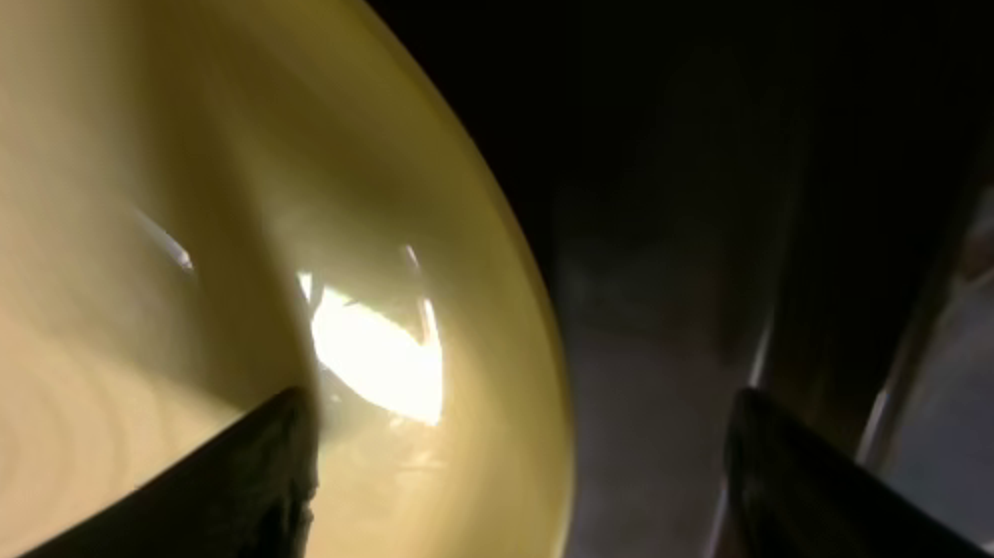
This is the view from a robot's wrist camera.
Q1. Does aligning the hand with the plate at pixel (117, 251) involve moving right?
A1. nope

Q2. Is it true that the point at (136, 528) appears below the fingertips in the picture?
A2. yep

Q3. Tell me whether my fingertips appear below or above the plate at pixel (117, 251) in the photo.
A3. below

